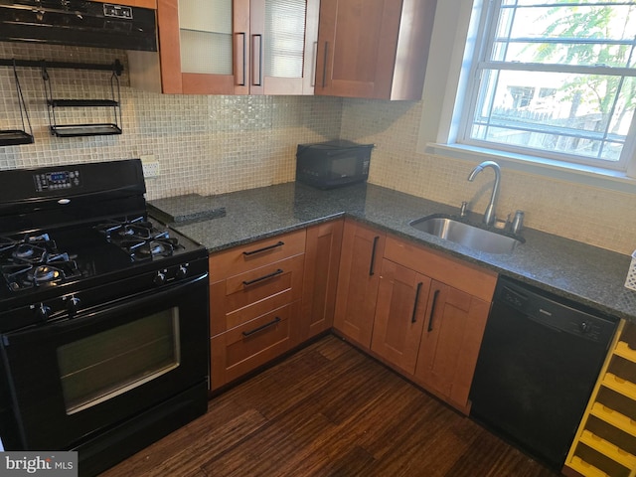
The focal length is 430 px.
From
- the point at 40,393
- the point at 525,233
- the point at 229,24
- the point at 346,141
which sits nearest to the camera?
the point at 40,393

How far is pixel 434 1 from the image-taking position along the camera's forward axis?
2.30 meters

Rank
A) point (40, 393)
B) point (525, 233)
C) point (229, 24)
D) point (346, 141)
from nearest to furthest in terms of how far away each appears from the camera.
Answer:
point (40, 393) → point (229, 24) → point (525, 233) → point (346, 141)

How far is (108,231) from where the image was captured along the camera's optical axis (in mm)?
1794

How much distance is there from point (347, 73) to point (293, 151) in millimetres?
638

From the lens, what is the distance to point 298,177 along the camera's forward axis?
2.81m

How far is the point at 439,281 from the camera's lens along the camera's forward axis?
201cm

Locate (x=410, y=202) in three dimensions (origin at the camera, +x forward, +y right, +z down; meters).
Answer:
(2.57, 0.55, -0.21)

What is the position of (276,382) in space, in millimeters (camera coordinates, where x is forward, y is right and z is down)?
(2271, -216, 751)

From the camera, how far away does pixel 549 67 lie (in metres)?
2.14

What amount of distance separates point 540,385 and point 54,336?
1823mm

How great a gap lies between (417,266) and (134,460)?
148cm

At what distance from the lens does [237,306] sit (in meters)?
2.01

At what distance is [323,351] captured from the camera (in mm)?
2539

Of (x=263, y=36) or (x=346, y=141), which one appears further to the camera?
(x=346, y=141)

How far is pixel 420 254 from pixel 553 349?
662 millimetres

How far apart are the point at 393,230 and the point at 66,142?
4.89 ft

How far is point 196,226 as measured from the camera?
197 cm

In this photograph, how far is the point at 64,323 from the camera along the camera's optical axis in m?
1.41

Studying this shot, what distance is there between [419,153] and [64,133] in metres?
1.84

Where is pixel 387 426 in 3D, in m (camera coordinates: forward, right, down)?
(2.05, 0.33, 0.89)

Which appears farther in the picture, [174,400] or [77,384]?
[174,400]

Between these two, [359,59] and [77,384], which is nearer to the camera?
[77,384]
